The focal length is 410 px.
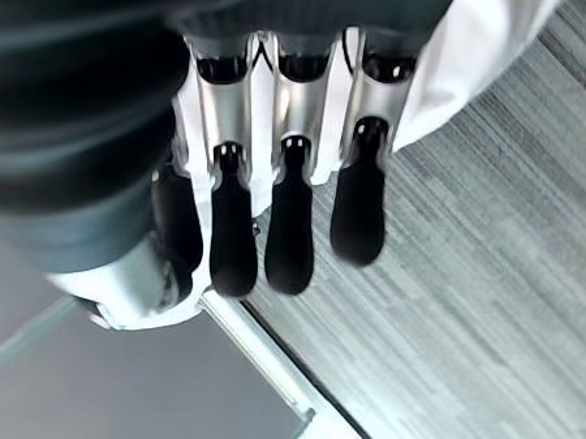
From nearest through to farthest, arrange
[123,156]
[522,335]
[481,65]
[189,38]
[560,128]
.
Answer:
1. [123,156]
2. [189,38]
3. [481,65]
4. [560,128]
5. [522,335]

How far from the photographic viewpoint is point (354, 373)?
1417mm

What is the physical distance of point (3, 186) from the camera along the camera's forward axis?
5.9cm

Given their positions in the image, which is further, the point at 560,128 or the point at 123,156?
the point at 560,128

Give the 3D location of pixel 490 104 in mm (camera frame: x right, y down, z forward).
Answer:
(302, -177, 690)

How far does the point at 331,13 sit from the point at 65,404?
4.281 feet

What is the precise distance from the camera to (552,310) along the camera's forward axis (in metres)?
0.84

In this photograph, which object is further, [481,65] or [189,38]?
[481,65]

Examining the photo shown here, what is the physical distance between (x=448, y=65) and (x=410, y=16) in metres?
0.21

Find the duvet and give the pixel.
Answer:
[522,1]

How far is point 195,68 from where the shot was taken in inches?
4.27

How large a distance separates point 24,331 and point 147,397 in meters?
0.41

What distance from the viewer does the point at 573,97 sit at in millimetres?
622

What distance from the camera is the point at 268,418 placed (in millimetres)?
1392

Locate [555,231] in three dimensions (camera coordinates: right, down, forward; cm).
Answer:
(43.2, 2.1, 74.9)

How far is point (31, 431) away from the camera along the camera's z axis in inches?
39.71

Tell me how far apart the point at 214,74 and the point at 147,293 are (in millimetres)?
59

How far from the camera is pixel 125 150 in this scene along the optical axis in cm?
6.5
